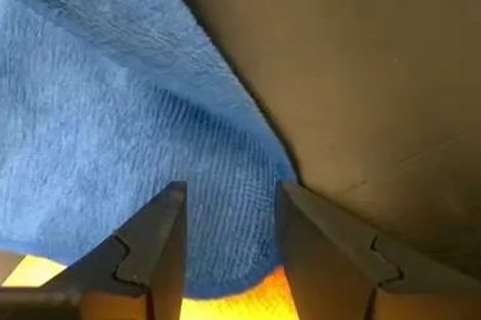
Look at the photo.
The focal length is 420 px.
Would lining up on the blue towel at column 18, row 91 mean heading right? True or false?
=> False.
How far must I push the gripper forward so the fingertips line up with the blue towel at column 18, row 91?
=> ~6 centimetres.
